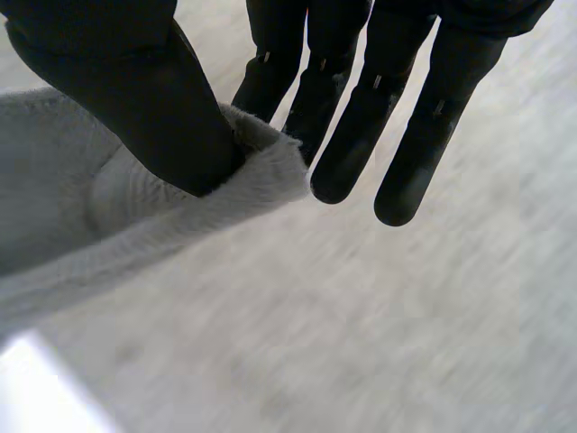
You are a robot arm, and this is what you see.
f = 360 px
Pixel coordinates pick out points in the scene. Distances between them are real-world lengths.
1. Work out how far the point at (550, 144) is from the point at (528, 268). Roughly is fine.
About 17 cm.
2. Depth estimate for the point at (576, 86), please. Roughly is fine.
About 48 cm.
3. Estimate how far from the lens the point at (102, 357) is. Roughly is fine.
About 45 cm.
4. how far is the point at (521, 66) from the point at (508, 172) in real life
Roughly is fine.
About 15 cm.
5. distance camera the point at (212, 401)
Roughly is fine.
About 44 cm.
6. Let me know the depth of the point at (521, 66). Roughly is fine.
About 48 cm.
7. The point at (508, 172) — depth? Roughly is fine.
About 47 cm.
